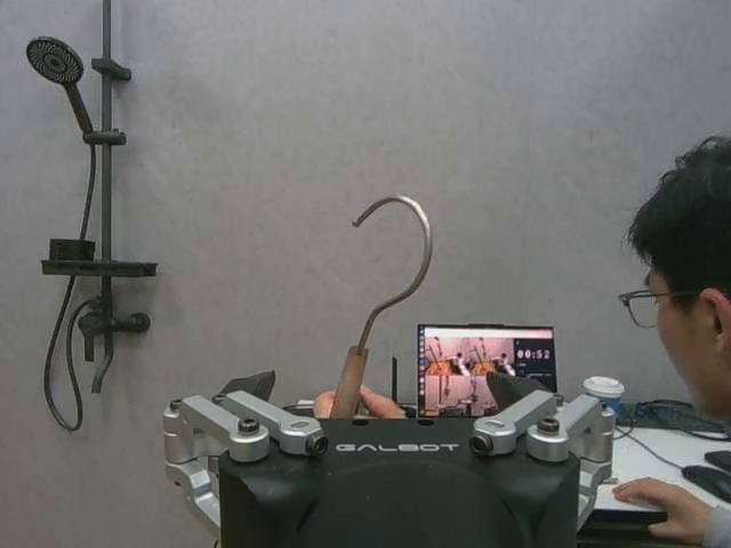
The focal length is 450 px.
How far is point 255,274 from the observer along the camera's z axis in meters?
1.291

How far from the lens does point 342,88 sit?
1245mm

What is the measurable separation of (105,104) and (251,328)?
0.741m

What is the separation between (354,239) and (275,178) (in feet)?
0.924

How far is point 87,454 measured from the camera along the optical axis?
134.9cm

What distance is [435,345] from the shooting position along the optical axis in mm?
1084

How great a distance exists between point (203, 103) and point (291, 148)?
0.284 m

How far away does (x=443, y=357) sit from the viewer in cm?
108.0

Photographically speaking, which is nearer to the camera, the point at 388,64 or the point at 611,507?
the point at 611,507

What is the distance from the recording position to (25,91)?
4.224 ft

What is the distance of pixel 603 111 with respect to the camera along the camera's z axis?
1.217m

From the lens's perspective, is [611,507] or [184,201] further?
[184,201]

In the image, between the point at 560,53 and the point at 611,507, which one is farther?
the point at 560,53

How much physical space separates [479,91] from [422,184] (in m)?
0.296

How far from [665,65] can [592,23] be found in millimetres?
227

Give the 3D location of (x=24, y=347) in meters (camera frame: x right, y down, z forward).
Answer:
(-1.012, 0.208, 1.335)

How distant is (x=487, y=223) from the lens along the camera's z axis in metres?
1.251

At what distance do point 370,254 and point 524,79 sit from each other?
0.638m

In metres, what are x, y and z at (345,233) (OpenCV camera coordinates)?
(-0.046, -0.126, 1.269)

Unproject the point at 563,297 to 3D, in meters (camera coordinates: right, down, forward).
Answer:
(0.565, 0.054, 1.255)

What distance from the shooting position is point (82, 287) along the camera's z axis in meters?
1.304
